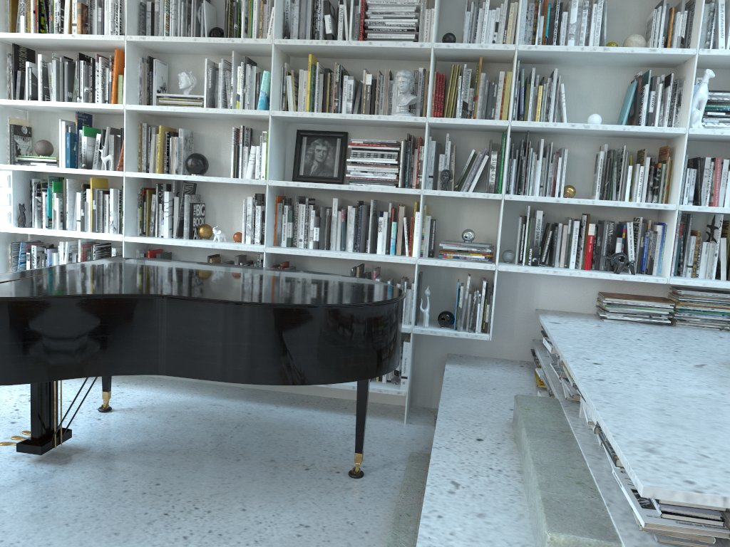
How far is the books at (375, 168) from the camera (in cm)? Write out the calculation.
Endpoints: (346, 168), (398, 169)
Actual span: about 29.3 cm
Apparent span = sqrt((398 - 346)^2 + (169 - 168)^2) = 52 px
Focal length: about 630 px
Distance from the camera = focal length * actual span / apparent span = 630 * 29.3 / 52 = 355.0 cm
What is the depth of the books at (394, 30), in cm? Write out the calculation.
Endpoints: (365, 31), (416, 31)
Actual span: about 27.3 cm
Apparent span = 416 - 365 = 51 px
Distance from the camera = focal length * actual span / apparent span = 630 * 27.3 / 51 = 337.2 cm
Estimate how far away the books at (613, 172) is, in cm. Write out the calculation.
Endpoints: (614, 150), (611, 200)
Actual span: about 26.4 cm
Apparent span = sqrt((614 - 611)^2 + (200 - 150)^2) = 50 px
Distance from the camera = focal length * actual span / apparent span = 630 * 26.4 / 50 = 332.6 cm
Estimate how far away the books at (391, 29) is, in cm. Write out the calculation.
Endpoints: (365, 29), (418, 29)
Actual span: about 28.5 cm
Apparent span = 418 - 365 = 53 px
Distance from the camera = focal length * actual span / apparent span = 630 * 28.5 / 53 = 338.8 cm
